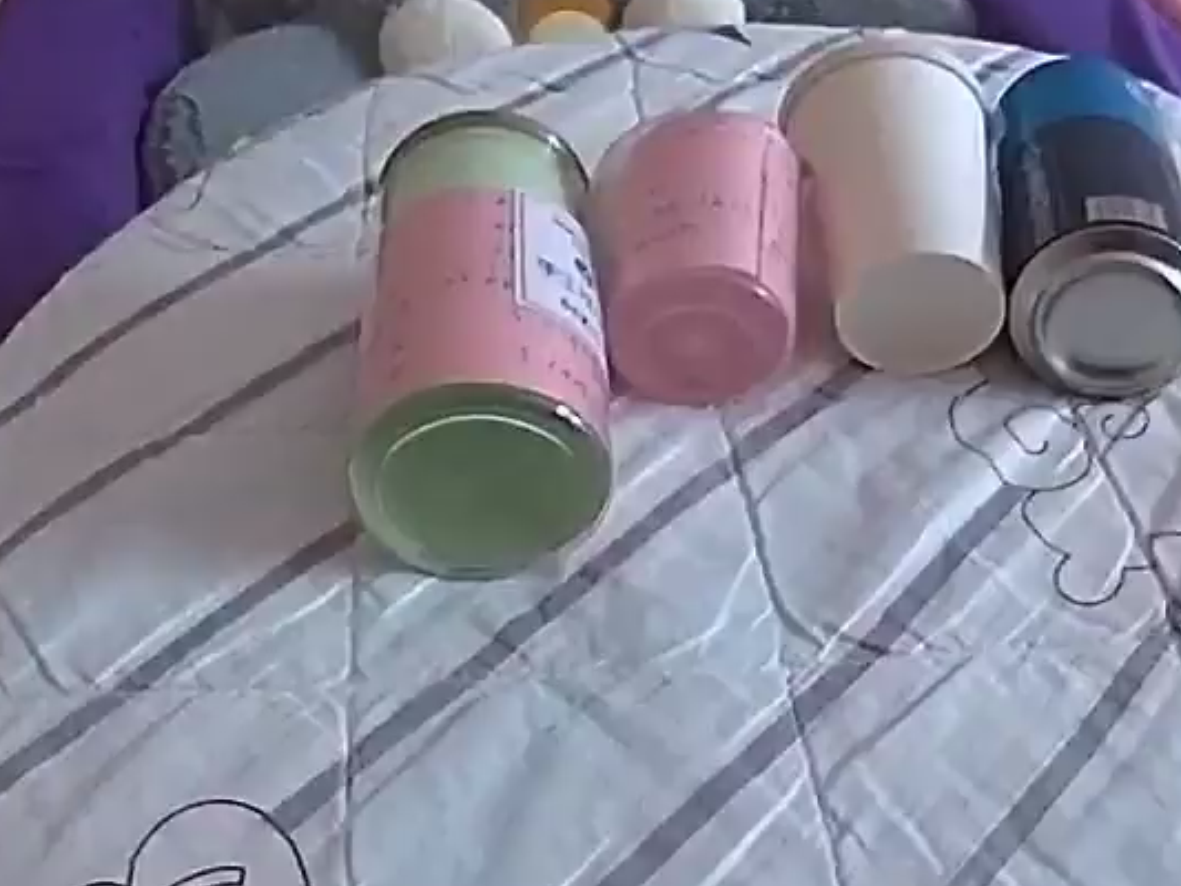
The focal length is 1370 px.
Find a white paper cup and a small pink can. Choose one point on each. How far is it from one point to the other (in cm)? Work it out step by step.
White paper cup: pixel (880, 118), depth ≈ 38.6 cm
Small pink can: pixel (696, 209), depth ≈ 36.8 cm
Offset in the image plane ≈ 7.4 cm
Depth offset = 38.6 − 36.8 = 1.8 cm
Distance = √(offset in the image plane² + depth offset²) = √(7.4² + 1.8²) = 7.6 cm
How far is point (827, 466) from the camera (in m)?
0.372
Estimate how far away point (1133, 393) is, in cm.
37.0
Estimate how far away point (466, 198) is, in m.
0.369
